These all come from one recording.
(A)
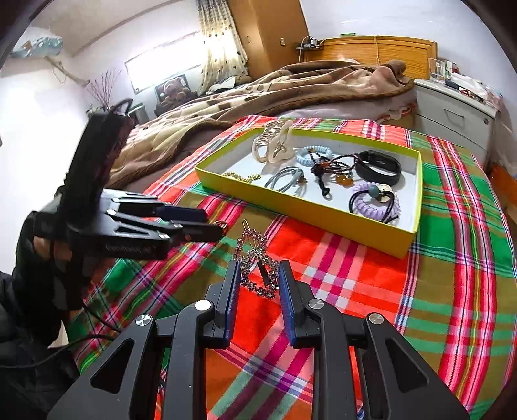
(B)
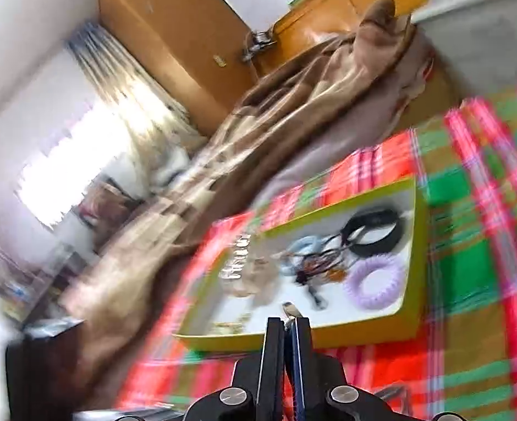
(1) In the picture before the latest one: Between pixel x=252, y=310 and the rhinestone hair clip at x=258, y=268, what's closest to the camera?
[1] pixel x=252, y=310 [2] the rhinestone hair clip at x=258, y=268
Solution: 2
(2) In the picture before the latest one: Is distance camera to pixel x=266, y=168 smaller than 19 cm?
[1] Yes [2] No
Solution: 2
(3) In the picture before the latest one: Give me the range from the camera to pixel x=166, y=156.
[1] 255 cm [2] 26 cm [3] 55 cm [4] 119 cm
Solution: 3
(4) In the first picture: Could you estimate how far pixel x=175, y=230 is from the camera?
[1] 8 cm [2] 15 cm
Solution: 2
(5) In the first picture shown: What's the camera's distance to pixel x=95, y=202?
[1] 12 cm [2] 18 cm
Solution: 1
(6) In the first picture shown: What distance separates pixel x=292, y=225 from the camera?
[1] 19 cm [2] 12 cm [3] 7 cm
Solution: 1
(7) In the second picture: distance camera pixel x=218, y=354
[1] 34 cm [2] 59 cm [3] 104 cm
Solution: 1
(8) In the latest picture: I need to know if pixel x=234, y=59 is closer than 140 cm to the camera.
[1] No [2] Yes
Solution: 1
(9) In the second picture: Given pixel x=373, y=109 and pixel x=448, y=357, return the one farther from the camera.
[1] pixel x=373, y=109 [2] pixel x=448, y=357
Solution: 1
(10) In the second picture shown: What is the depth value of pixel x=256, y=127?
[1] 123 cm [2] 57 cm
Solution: 1
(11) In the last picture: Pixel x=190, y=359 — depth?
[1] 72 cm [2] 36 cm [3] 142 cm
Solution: 2
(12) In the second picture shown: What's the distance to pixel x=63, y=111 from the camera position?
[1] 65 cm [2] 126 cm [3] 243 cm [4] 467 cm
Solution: 3
